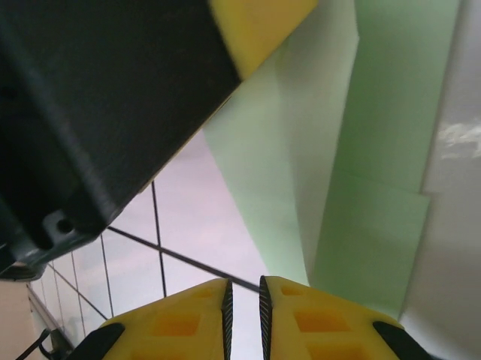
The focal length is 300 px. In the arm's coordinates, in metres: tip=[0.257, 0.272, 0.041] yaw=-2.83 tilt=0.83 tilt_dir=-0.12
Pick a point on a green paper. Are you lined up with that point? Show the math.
Green paper: pixel (373, 223)
Going straight down, the gripper lands at: (301, 263)
Gap right in the picture ≈ 0.027 m
Gap up in the picture ≈ 0.021 m
Picture right, in the arm's axes = (cos(yaw), sin(yaw)) = (cos(-2.83), sin(-2.83)) = (-0.952, -0.307)
Picture up, in the arm's axes = (-sin(yaw), cos(yaw)) = (0.307, -0.952)
Move = gap right * picture right + gap up * picture up = 0.027 * (-0.952, -0.307) + 0.021 * (0.307, -0.952) = (-0.019, -0.028) m
New position = tip + move = (0.257, 0.272) + (-0.019, -0.028) = (0.238, 0.244) m
Distance to move = sqrt((-0.019)^2 + (-0.028)^2) = 0.034 m
Lined up (within 0.02 m)? 0.034 >= 0.02, so no
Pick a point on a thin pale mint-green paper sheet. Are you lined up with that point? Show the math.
Thin pale mint-green paper sheet: pixel (273, 123)
Going straight down, the gripper lands at: (301, 263)
Gap right in the picture ≈ -0.011 m
Gap up in the picture ≈ 0.053 m
Picture right, in the arm's axes = (cos(yaw), sin(yaw)) = (cos(-2.83), sin(-2.83)) = (-0.952, -0.307)
Picture up, in the arm's axes = (-sin(yaw), cos(yaw)) = (0.307, -0.952)
Move = gap right * picture right + gap up * picture up = -0.011 * (-0.952, -0.307) + 0.053 * (0.307, -0.952) = (0.027, -0.047) m
New position = tip + move = (0.257, 0.272) + (0.027, -0.047) = (0.284, 0.225) m
Distance to move = sqrt(0.027^2 + (-0.047)^2) = 0.054 m
Lined up (within 0.02 m)? 0.054 >= 0.02, so no
